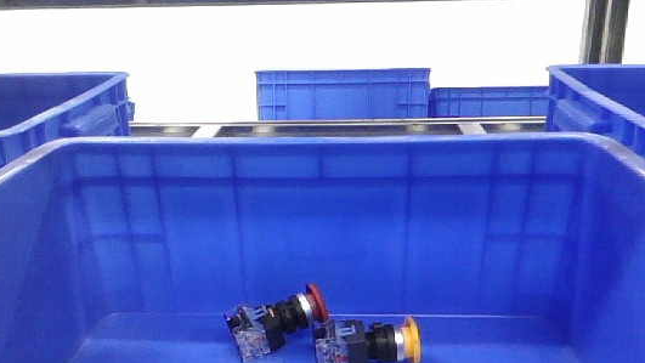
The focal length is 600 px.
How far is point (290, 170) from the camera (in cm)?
47.3
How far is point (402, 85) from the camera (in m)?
1.460
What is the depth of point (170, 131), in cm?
113.9
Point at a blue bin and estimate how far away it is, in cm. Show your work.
Pixel: (289, 95)
Edges: (258, 96), (428, 93)
Apparent span = √((428 − 258)² + (96 − 93)²) = 170 px
Actual span ≈ 41.8 cm
Distance from the camera = focal length × actual span ÷ apparent span = 600 × 41.8 ÷ 170 = 147.5 cm
